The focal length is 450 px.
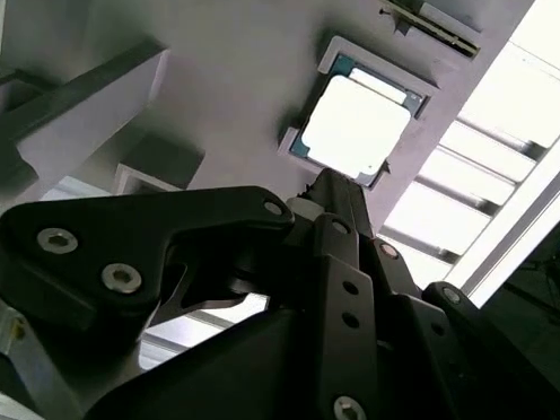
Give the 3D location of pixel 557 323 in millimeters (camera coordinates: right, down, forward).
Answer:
(875, 358, 1346)

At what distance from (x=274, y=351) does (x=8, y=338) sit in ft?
0.154

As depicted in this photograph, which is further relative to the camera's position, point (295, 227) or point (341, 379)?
point (295, 227)

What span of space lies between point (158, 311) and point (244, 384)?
35 millimetres

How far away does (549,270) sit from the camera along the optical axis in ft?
3.736

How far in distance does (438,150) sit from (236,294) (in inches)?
6.68

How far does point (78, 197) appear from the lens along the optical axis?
282mm

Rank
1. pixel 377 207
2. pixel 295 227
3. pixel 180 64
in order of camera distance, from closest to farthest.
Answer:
pixel 295 227 < pixel 180 64 < pixel 377 207

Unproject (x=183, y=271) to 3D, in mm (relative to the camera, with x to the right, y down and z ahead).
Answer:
(-22, 14, 102)

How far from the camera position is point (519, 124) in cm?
22.9

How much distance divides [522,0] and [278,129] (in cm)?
12.7

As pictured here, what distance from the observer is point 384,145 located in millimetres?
218

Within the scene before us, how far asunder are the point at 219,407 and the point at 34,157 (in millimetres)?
98

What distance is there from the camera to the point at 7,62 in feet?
0.761

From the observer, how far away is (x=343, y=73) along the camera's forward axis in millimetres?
206

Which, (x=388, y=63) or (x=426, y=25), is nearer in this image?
(x=426, y=25)

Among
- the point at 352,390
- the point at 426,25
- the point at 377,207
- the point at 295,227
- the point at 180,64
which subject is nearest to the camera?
the point at 352,390

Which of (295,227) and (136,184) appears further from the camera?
(136,184)

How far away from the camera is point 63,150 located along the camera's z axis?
14.9 cm

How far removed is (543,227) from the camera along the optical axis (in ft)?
0.844

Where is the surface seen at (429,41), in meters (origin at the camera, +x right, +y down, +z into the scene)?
(0.063, -0.071, 0.186)

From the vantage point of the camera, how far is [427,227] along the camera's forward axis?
0.873 ft
